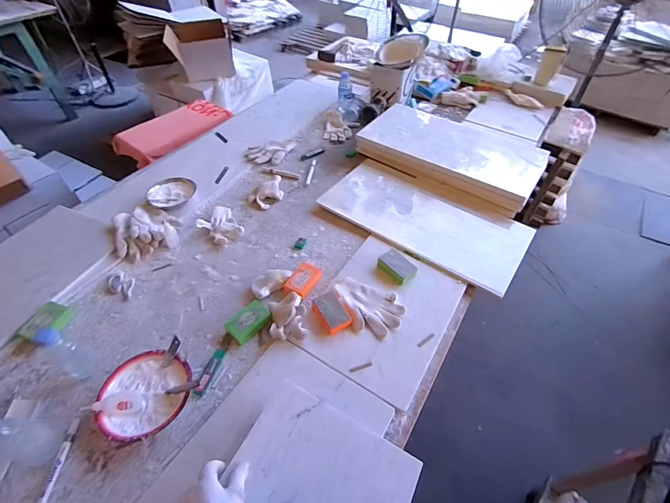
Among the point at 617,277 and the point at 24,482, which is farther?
the point at 617,277

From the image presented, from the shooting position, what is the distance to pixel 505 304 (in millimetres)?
1798

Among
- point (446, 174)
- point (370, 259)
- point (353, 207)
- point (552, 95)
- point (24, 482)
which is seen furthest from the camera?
point (552, 95)

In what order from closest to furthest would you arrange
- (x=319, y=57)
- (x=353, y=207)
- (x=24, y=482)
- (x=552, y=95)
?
(x=24, y=482)
(x=353, y=207)
(x=552, y=95)
(x=319, y=57)

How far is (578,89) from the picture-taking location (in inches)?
86.50

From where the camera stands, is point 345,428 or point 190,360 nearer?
point 345,428

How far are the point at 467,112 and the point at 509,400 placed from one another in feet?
4.347

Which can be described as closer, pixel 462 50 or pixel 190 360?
pixel 190 360

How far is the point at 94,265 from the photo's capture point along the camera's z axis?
3.174ft

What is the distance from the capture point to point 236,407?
71.4cm

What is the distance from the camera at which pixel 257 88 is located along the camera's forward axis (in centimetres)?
265.7

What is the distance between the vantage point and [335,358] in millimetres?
767

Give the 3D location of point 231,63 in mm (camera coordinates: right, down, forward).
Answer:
(-711, -1299, 2430)

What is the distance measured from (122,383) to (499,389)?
1510 millimetres

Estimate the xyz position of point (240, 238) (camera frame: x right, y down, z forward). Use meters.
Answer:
(-0.281, -0.039, 1.041)

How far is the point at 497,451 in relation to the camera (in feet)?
4.494

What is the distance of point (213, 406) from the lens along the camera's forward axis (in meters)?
0.723

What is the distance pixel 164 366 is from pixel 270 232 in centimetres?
47.2

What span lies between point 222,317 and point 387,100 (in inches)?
47.21

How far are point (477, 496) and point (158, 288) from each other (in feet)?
4.383

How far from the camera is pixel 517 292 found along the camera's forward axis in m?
1.825

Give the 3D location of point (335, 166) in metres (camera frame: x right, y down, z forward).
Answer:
(0.002, -0.314, 1.276)

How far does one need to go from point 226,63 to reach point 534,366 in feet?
8.597
